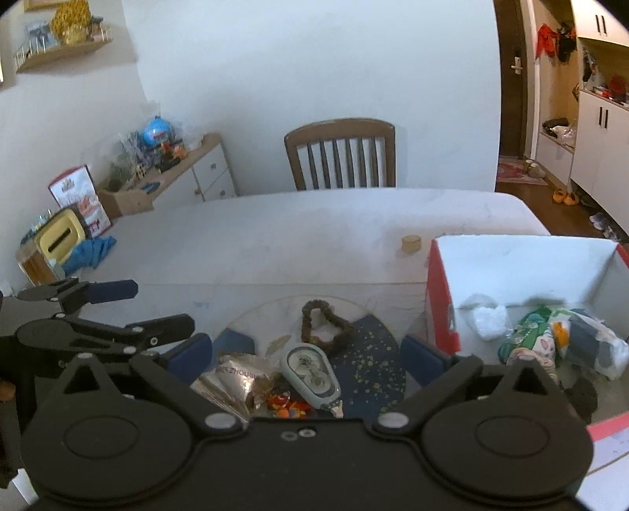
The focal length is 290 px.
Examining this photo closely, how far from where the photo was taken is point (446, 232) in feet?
1.51

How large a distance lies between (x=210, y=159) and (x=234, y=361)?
43.82 inches

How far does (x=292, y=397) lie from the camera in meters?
0.28

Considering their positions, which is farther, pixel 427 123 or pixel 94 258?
pixel 427 123

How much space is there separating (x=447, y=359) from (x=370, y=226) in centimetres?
44.0

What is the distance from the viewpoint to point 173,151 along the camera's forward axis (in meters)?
1.07

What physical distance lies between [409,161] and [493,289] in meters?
1.07

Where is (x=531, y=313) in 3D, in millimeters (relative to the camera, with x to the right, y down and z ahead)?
(264, 54, 271)

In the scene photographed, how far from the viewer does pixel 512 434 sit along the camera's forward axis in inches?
1.70

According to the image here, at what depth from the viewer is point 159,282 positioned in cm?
50.0

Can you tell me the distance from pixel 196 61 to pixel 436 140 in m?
1.14

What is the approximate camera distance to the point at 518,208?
48.2cm

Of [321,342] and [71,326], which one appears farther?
[321,342]

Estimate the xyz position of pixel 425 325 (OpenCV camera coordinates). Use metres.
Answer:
(0.143, 0.070, 0.334)

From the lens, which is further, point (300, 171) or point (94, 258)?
point (300, 171)

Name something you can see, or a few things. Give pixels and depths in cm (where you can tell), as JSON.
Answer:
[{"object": "red box", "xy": [440, 306], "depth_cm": 25.2}, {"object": "grey-white correction tape", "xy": [312, 374], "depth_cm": 29.1}, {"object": "brown ring-shaped band", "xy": [324, 326]}, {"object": "round glass plate", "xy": [373, 353]}, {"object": "cluttered sideboard", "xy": [188, 168], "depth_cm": 101.0}, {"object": "wooden chair", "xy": [340, 153], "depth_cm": 121.5}]

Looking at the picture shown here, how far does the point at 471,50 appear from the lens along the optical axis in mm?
813

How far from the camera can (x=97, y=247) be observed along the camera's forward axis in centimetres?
61.8
